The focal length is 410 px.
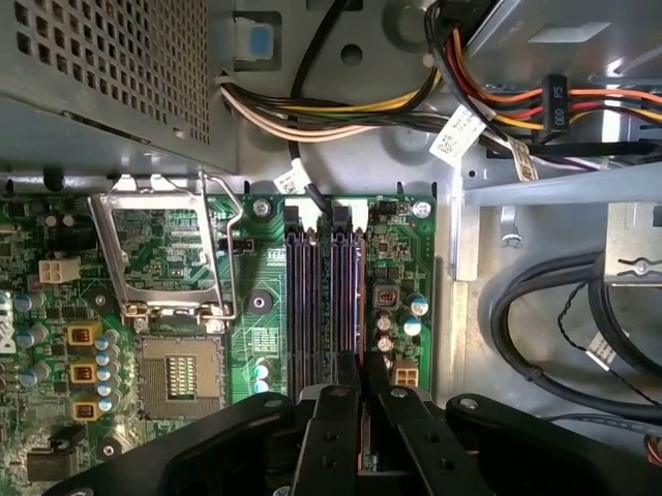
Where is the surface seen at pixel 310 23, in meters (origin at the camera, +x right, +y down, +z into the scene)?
(-0.010, -0.105, 0.186)

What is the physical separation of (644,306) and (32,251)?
296mm

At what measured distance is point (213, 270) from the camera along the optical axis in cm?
17.3

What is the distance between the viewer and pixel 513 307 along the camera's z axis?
206 mm

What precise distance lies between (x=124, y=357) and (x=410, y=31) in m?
0.203

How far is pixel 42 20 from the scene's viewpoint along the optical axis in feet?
0.215

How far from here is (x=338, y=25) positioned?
0.186m

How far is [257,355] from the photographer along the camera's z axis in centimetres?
19.3

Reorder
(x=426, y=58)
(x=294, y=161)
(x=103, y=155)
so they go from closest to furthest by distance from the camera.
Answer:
(x=103, y=155) → (x=426, y=58) → (x=294, y=161)

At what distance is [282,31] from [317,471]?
0.594ft

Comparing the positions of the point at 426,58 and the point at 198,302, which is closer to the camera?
the point at 426,58

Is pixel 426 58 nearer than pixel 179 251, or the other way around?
pixel 426 58

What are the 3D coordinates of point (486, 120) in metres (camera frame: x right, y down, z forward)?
(0.055, -0.047, 0.145)

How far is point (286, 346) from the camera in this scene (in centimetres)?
18.8

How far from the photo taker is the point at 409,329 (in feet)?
0.597

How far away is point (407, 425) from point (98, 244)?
0.162 meters

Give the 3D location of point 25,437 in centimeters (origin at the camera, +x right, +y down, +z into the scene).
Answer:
(-15.0, 9.1, 19.8)

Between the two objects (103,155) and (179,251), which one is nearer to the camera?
(103,155)

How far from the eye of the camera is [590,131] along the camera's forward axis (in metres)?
0.186

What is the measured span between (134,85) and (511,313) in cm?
19.0

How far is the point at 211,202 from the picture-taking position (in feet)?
0.575

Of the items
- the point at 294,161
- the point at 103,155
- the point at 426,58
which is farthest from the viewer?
the point at 294,161

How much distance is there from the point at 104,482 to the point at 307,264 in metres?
0.112
